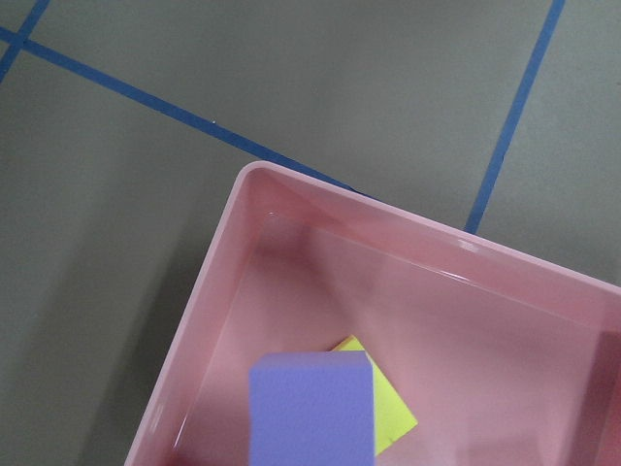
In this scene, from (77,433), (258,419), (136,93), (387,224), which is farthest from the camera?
(136,93)

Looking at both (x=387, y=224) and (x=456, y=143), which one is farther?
(x=456, y=143)

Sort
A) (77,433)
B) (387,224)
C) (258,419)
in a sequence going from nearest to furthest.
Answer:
1. (258,419)
2. (387,224)
3. (77,433)

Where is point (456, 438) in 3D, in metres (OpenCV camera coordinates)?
(0.080, 0.155, 0.357)

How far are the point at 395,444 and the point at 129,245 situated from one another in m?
0.253

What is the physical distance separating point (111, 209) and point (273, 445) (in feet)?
0.962

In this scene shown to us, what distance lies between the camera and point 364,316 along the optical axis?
0.366 m

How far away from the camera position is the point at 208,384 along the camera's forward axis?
13.75 inches

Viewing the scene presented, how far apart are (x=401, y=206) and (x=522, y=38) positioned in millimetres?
184

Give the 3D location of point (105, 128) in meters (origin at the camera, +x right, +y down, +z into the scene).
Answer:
(-0.196, -0.084, 0.377)

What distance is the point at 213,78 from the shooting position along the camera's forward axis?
388mm

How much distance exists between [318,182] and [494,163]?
0.614 ft

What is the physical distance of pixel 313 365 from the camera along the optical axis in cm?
14.3

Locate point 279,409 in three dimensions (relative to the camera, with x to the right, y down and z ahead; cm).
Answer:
(-2.1, 5.2, 14.0)

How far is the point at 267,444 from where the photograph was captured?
13.9 centimetres

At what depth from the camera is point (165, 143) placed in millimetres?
378

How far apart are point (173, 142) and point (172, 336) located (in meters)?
0.152

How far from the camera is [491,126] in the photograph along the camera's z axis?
0.395m

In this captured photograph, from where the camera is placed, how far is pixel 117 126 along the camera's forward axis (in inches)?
14.88

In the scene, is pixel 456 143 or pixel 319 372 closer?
pixel 319 372

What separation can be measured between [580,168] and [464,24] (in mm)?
157

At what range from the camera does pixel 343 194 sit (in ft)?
0.887

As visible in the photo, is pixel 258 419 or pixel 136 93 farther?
pixel 136 93
